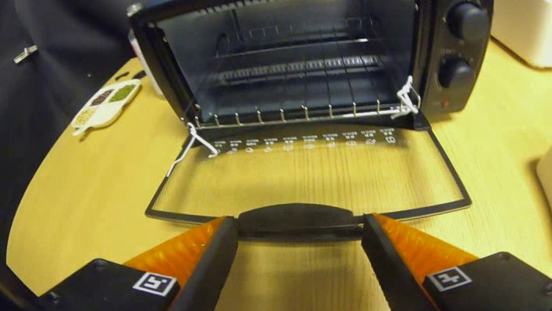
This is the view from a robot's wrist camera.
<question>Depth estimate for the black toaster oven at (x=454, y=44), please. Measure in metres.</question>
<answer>0.165</answer>
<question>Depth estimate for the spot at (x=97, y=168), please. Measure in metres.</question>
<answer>0.345</answer>
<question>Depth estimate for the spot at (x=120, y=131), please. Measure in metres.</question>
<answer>0.392</answer>
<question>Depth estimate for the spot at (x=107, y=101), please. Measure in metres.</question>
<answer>0.462</answer>
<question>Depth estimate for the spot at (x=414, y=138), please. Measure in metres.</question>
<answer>0.240</answer>
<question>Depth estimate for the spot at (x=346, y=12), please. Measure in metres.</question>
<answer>0.330</answer>
